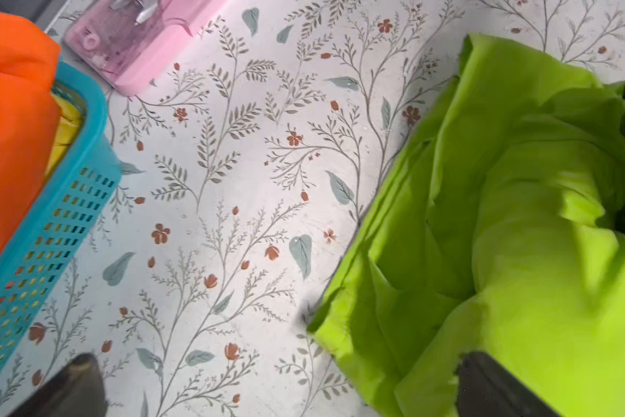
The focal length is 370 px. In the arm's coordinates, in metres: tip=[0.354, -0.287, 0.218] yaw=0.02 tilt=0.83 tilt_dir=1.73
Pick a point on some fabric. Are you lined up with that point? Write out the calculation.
Fabric: at (489, 260)
Spot straight below the gripper: (316, 328)
Error right in the image ≈ 0.105 m
Error up in the image ≈ 0.037 m
Image right, in the arm's axes = (cos(yaw), sin(yaw)) = (cos(0.02), sin(0.02)) = (1.000, 0.020)
Image up, in the arm's axes = (-sin(yaw), cos(yaw)) = (-0.020, 1.000)
Move = error right · image right + error up · image up = 0.105 · (1.000, 0.020) + 0.037 · (-0.020, 1.000) = (0.104, 0.039) m
New position = tip + move = (0.354, -0.287) + (0.104, 0.039) = (0.458, -0.248) m
Distance to move = √(0.104² + 0.039²) = 0.111 m
Lined up (within 0.02 m)? 0.111 ≥ 0.02, so no
